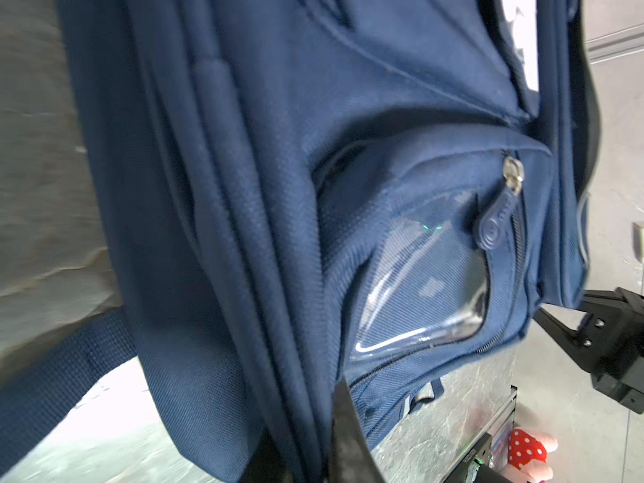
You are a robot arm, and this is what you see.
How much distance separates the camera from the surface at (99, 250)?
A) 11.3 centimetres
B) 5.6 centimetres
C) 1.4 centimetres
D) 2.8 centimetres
A
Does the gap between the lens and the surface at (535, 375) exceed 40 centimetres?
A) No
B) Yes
B
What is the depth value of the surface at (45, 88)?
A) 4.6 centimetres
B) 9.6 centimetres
B
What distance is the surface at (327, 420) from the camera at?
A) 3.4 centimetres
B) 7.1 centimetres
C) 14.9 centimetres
B
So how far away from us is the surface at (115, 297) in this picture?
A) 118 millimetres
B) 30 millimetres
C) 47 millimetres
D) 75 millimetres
A
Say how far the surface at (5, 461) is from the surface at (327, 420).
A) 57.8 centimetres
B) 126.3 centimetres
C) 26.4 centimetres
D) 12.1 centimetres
D
